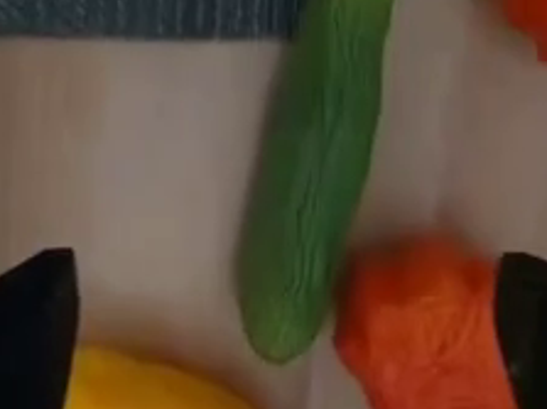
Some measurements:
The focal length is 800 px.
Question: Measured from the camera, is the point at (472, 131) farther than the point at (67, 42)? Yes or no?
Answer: Yes.

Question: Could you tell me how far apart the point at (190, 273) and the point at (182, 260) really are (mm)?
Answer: 6 mm.

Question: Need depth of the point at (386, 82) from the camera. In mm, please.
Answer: 308 mm.

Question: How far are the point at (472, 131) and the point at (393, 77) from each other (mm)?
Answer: 41 mm.

